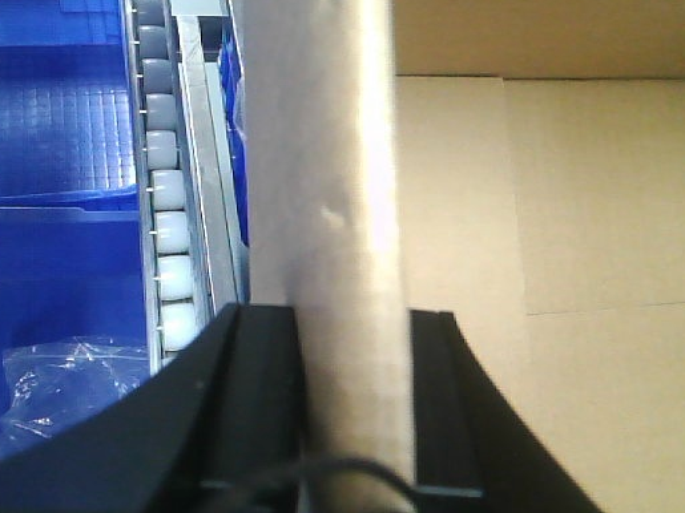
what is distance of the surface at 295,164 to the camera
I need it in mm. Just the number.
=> 112
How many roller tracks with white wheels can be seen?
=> There is one roller track with white wheels.
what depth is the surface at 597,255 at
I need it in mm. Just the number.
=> 359
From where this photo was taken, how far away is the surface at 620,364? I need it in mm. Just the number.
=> 352
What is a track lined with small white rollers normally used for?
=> Sliding boxes or bins along
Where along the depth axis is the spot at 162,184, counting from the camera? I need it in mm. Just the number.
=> 486
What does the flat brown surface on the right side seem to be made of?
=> It seems to be made of cardboard.
